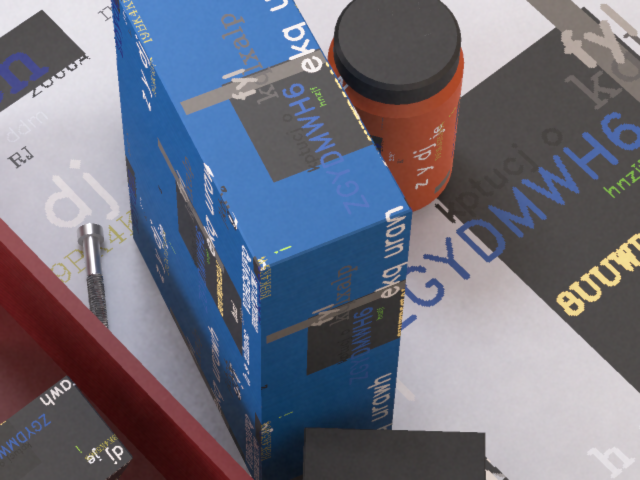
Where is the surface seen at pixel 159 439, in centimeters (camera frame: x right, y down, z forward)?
(-6.9, 8.6, 107.2)

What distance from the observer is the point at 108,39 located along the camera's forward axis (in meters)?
1.226

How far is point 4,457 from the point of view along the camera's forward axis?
1016mm

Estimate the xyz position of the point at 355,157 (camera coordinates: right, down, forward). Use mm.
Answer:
(14, -32, 952)

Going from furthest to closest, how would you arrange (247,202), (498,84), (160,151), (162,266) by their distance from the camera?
(498,84) > (162,266) > (160,151) > (247,202)

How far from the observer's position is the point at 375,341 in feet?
3.351

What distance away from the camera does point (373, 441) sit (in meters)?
1.052

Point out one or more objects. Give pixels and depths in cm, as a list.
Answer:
- jar (404, 86): 108.4 cm

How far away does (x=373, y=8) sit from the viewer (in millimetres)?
1104

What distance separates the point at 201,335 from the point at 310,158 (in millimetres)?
167

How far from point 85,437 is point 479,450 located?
0.166 m

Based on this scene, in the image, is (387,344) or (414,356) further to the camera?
(414,356)

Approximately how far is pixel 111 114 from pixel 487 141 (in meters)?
0.182

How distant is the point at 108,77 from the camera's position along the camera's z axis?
1.215 meters

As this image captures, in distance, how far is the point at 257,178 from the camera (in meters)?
0.947

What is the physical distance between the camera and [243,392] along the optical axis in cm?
105.0

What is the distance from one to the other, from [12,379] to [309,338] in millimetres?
192
